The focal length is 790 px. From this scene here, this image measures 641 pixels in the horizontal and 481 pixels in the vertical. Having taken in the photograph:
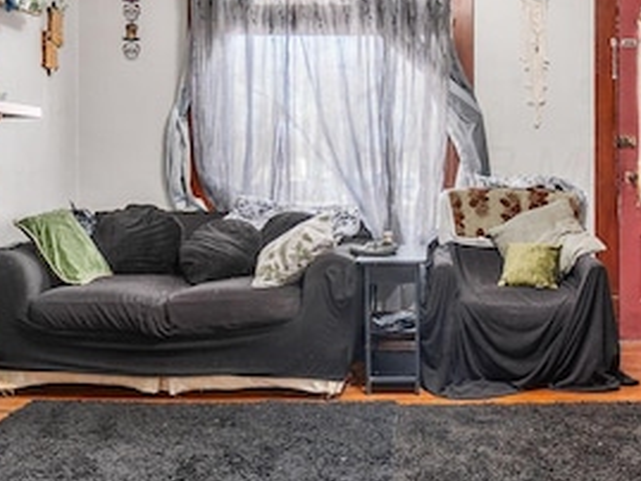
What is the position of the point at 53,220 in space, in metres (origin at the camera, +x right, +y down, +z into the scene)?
(-1.24, -0.12, 4.19)

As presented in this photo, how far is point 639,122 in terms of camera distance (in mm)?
4302

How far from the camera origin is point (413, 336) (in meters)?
3.70

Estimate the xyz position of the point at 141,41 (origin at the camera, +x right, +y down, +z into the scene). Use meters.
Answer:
(-1.00, -1.17, 4.85)

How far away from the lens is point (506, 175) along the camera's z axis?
4.52 meters

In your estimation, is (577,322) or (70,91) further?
(70,91)

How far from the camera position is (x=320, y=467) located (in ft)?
9.02

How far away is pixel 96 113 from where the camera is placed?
4940 mm

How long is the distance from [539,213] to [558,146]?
674mm

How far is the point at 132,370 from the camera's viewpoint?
3.79 meters

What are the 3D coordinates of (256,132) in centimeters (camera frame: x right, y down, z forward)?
(-34, -63, 466)

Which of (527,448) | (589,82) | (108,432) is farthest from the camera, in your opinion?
(589,82)

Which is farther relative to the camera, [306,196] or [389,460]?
[306,196]

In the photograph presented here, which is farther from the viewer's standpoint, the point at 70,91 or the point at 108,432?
the point at 70,91

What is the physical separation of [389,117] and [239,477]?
7.75 feet

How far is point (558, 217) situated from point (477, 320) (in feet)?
2.71

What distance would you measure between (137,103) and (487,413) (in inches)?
111

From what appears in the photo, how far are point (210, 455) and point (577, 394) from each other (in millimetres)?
1564

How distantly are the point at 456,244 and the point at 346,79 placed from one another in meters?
1.18

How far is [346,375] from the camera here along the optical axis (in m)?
3.61

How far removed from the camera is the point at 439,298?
3621 mm

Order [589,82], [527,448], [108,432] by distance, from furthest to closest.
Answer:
[589,82], [108,432], [527,448]

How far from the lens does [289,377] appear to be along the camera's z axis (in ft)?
12.0
